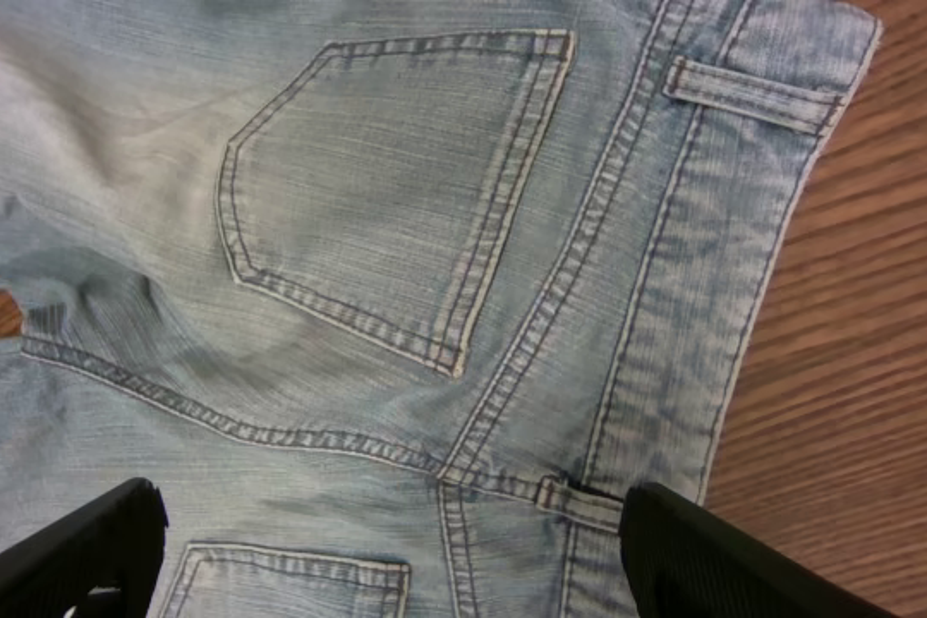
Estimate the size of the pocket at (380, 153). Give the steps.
True size: about 13.4 cm
Edge pixels: (323, 318), (421, 37)
Apparent size = sqrt((421 - 323)^2 + (318 - 37)^2) = 298 px
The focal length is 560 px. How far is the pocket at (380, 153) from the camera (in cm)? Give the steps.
Distance from the camera = focal length * true size / apparent size = 560 * 13.4 / 298 = 25.2 cm
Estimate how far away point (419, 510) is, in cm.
23.8
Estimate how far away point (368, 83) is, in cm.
25.5
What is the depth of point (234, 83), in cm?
27.1
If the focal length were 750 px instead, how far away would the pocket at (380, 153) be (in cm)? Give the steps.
Distance from the camera = focal length * true size / apparent size = 750 * 13.4 / 298 = 33.7 cm
